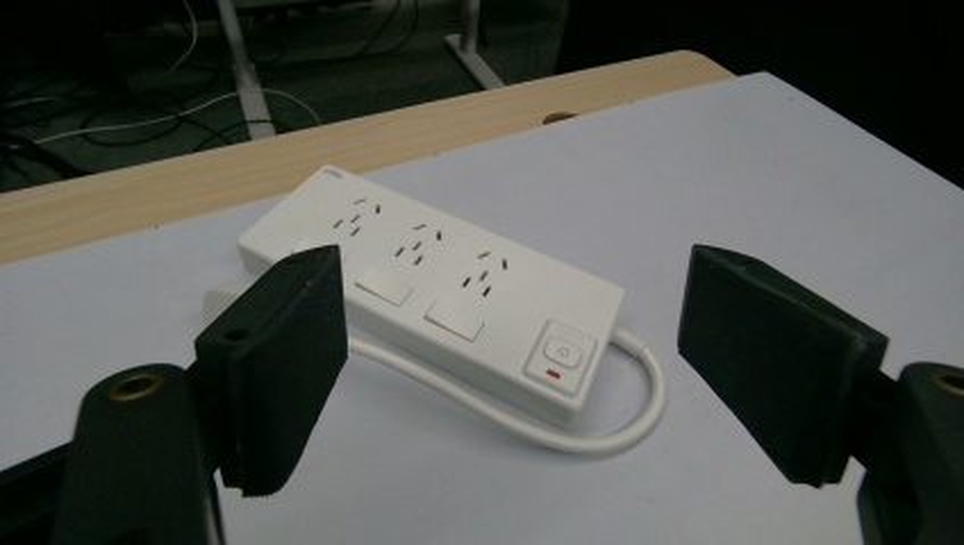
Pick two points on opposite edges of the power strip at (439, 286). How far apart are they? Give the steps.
Real size ≈ 21.1 cm
Endpoints: (277, 209), (599, 362)
Size in the image = √((599 - 277)² + (362 - 209)²) = 357 px
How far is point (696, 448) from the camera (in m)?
0.250
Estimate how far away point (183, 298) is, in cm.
28.4
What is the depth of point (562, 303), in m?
0.274
